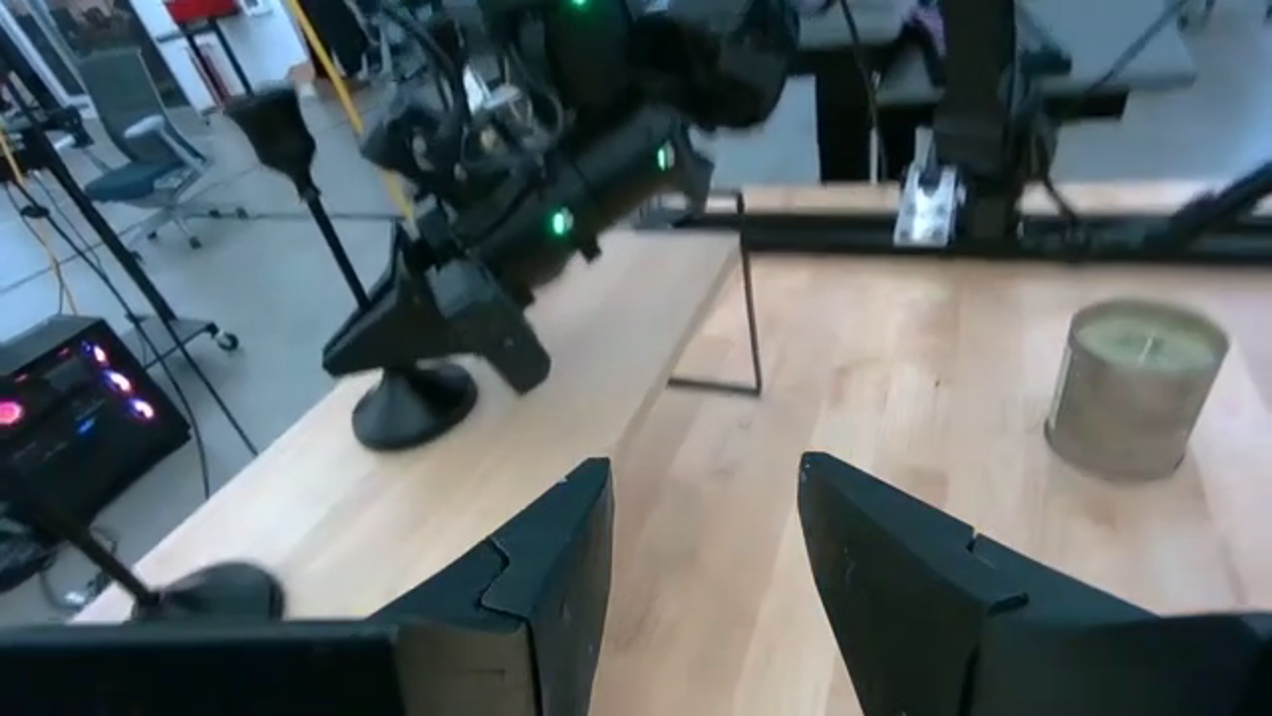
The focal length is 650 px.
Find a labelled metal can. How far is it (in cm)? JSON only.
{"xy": [1145, 349], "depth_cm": 37.3}
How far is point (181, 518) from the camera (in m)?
1.839
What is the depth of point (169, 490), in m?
1.943
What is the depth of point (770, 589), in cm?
39.0
